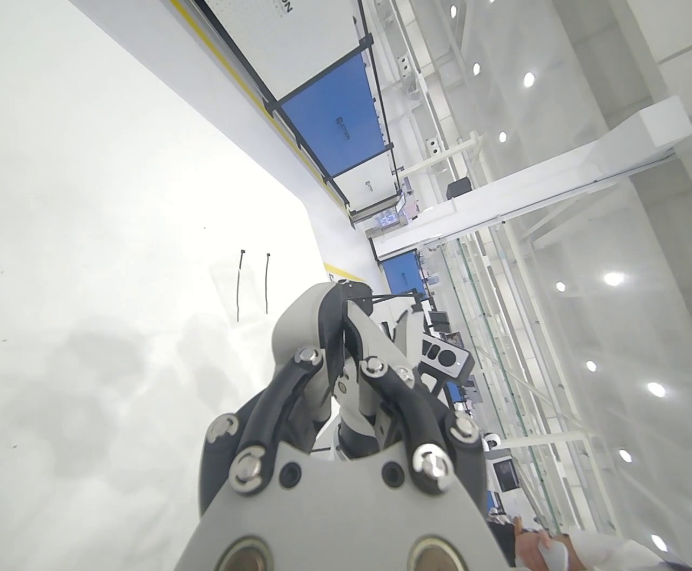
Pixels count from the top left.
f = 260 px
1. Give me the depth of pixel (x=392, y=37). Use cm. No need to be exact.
342
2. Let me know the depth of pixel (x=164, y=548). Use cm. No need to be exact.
19
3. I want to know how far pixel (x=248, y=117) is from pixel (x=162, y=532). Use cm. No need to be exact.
202
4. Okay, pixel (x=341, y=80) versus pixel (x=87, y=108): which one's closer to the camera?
pixel (x=87, y=108)
